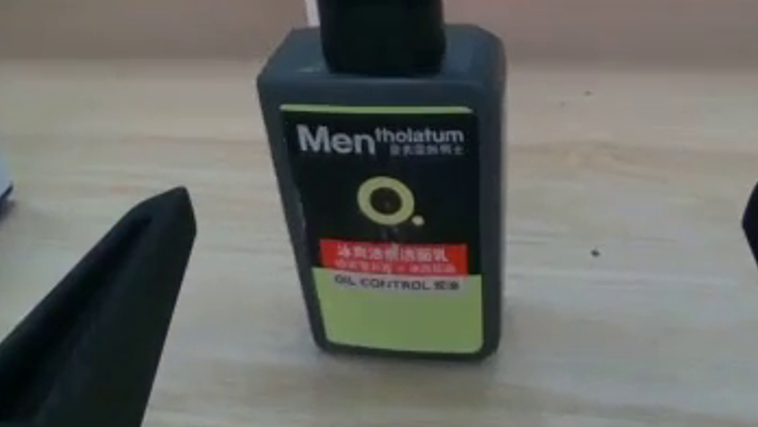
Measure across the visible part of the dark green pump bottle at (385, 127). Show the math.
Actual size ≈ 6.5 cm
Edge pixels: (266, 127), (502, 127)
Apparent size = 502 - 266 = 236 px
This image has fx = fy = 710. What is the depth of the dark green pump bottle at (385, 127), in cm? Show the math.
Depth = focal length × actual size / apparent size = 710 × 6.5 / 236 = 19.6 cm
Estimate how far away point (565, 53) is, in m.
0.429
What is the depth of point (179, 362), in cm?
26.0
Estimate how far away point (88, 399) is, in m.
0.082
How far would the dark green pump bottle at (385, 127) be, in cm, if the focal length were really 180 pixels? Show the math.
Depth = focal length × actual size / apparent size = 180 × 6.5 / 236 = 5.0 cm
